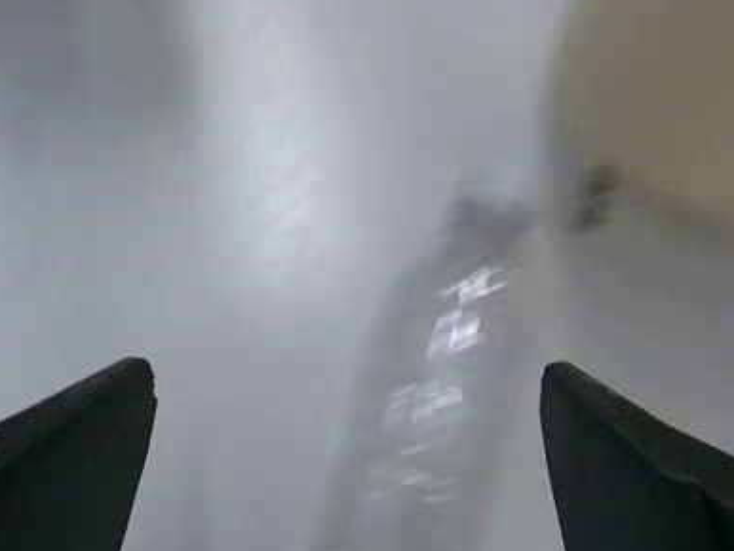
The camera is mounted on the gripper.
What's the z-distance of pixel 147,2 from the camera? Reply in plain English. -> From the lens, pixel 147,2 is about 308 millimeters away.
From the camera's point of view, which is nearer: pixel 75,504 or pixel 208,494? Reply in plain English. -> Checking pixel 75,504 against pixel 208,494, the one with less depth is pixel 75,504.
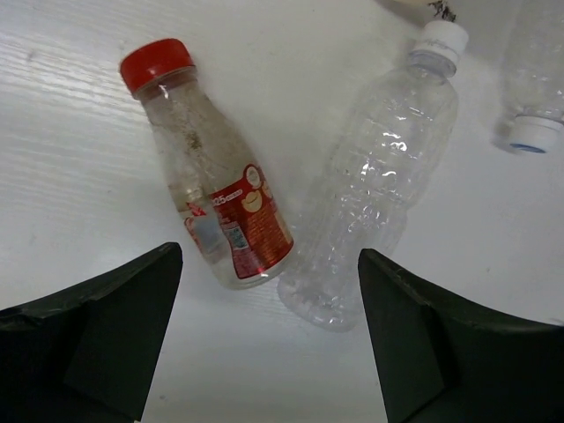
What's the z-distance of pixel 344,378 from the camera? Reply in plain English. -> From the lens, pixel 344,378 is about 312 millimeters away.
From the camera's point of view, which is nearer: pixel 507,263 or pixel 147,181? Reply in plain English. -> Checking pixel 507,263 against pixel 147,181, the one with less depth is pixel 147,181.
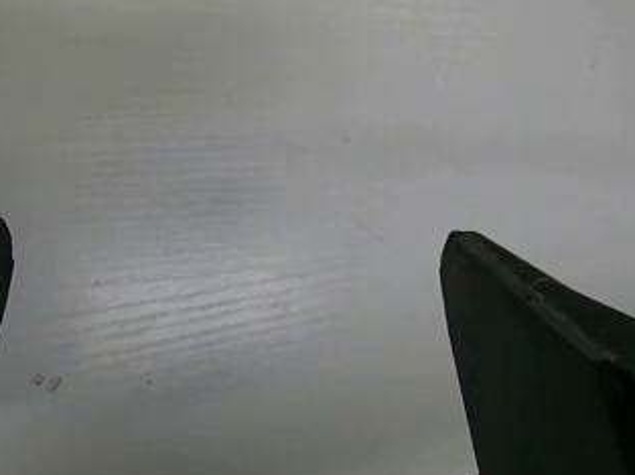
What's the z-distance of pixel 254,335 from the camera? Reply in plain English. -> From the lens, pixel 254,335 is about 270 millimeters away.
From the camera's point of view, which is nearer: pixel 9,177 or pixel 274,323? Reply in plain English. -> Checking pixel 9,177 against pixel 274,323, the one with less depth is pixel 9,177.
